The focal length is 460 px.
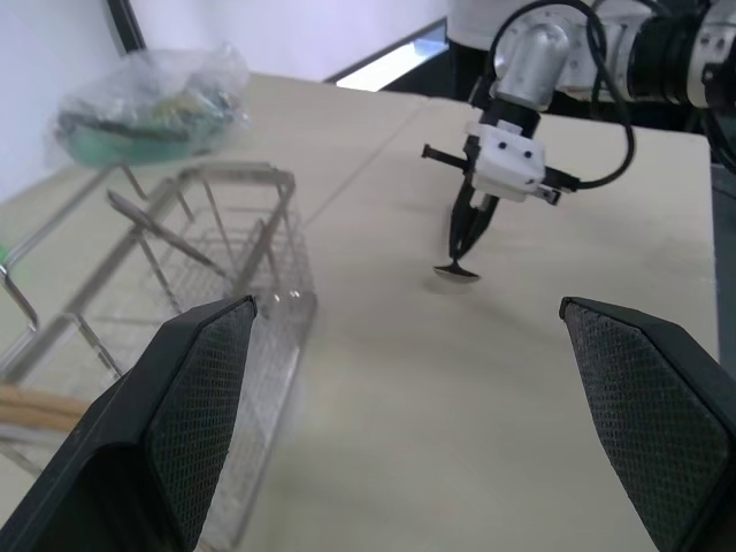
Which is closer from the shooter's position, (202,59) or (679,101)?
(679,101)

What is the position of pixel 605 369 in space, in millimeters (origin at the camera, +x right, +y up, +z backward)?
(45, -17, -85)

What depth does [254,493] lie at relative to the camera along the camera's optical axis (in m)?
0.280

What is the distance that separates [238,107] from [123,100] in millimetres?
143

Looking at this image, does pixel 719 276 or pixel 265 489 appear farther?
pixel 719 276

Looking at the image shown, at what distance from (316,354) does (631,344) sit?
0.973 ft

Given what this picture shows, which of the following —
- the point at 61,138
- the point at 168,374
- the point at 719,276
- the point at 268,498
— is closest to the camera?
the point at 168,374

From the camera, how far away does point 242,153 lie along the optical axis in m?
0.627

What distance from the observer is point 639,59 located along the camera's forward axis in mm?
316

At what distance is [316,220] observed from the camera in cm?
48.6

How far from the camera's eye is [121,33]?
808mm

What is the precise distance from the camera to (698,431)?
2.38 inches

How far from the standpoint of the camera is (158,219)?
0.277 m

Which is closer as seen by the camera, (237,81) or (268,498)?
(268,498)

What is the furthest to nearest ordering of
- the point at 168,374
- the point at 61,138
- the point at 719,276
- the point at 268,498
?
the point at 61,138 > the point at 719,276 > the point at 268,498 > the point at 168,374

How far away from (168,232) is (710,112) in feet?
1.217

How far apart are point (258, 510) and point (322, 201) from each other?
1.080ft

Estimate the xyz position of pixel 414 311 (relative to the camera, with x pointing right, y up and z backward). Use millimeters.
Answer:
(40, -26, -382)

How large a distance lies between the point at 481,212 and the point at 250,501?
0.276 meters

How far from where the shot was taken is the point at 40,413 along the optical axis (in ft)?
0.619

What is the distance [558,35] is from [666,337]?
0.326m

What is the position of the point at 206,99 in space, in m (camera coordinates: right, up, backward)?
(-0.209, 0.236, -0.594)

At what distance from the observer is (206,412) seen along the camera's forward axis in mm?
73
